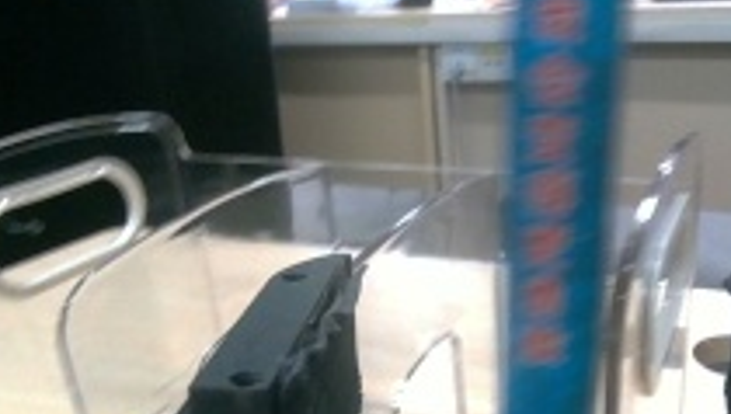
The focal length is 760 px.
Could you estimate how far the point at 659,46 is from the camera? 139.7 centimetres
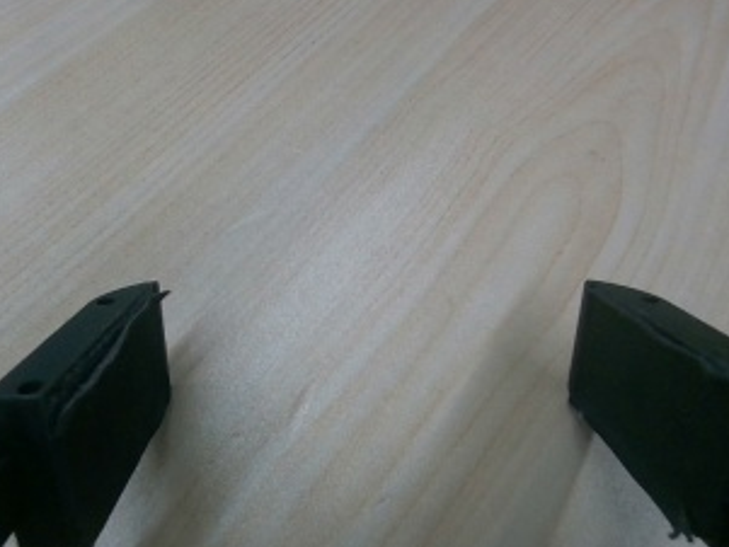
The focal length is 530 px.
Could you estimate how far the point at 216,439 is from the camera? 10.0 centimetres
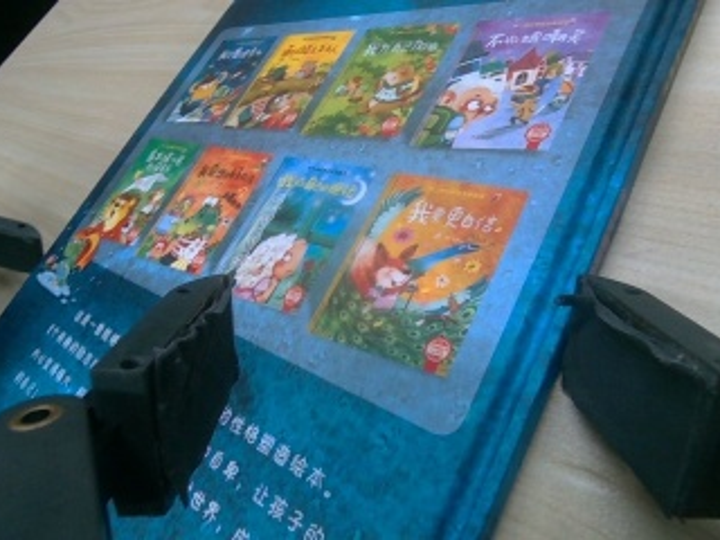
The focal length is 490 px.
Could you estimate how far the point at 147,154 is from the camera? 20.8 centimetres
